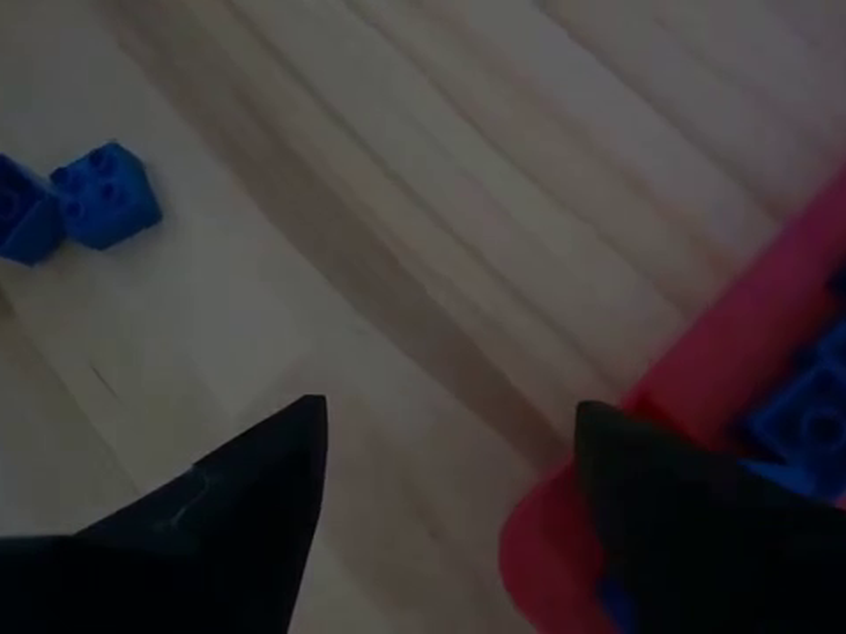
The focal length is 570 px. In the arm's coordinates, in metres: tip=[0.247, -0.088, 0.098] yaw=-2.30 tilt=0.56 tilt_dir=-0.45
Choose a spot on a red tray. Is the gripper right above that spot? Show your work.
Red tray: at (822, 280)
Going straight down, the gripper lands at: (479, 418)
Offset right in the image ≈ 0.125 m
Offset up in the image ≈ 0.050 m
Image right, in the arm's axes = (cos(yaw), sin(yaw)) = (cos(-2.30), sin(-2.30)) = (-0.666, -0.746)
Image up, in the arm's axes = (-sin(yaw), cos(yaw)) = (0.746, -0.666)
Move = offset right * image right + offset up * image up = 0.125 * (-0.666, -0.746) + 0.050 * (0.746, -0.666) = (-0.046, -0.127) m
New position = tip + move = (0.247, -0.088) + (-0.046, -0.127) = (0.201, -0.215) m
Length of the move = sqrt((-0.046)^2 + (-0.127)^2) = 0.135 m
Lined up (within 0.02 m)? 0.135 >= 0.02, so no
